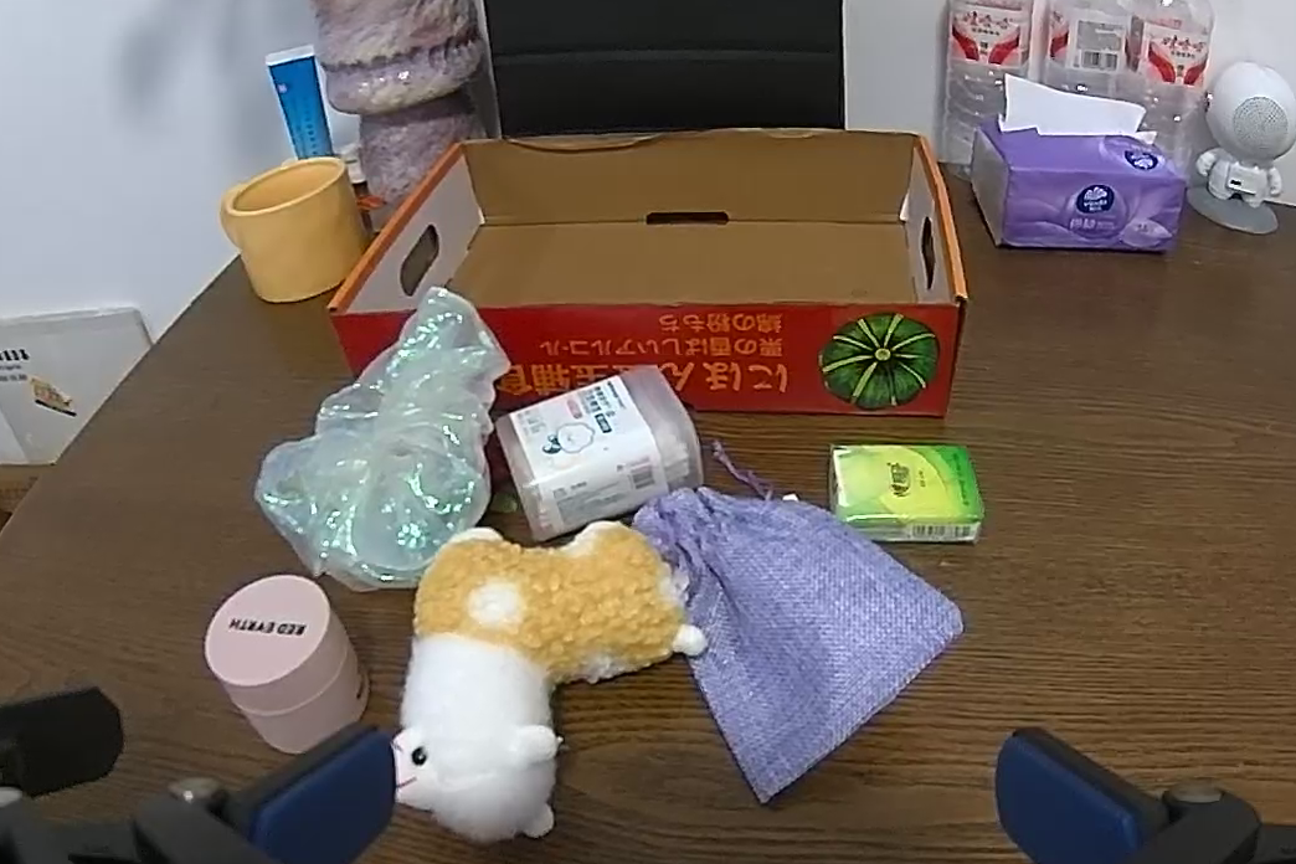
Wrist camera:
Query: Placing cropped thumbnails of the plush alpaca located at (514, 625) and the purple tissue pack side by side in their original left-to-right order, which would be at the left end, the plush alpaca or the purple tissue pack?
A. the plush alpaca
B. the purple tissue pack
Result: A
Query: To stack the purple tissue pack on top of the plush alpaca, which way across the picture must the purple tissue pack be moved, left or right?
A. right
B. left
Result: B
